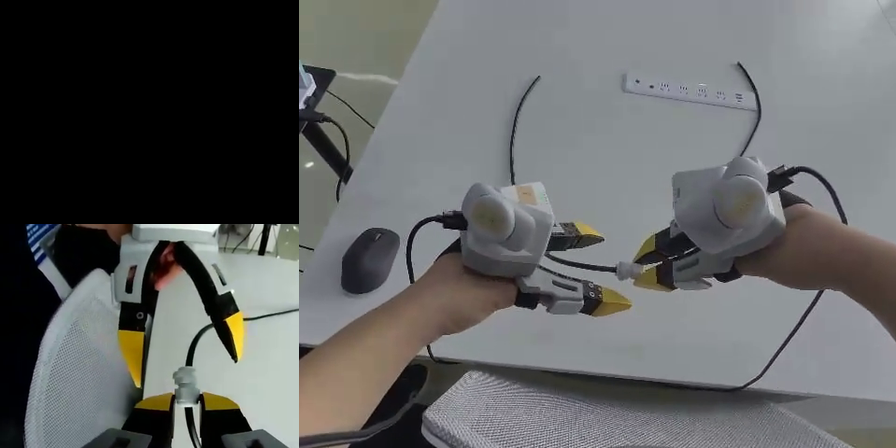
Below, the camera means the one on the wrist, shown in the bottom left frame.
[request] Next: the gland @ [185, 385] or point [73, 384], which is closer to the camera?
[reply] the gland @ [185, 385]
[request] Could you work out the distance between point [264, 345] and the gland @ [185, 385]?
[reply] around 25.2 cm
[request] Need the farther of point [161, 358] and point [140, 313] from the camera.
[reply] point [161, 358]
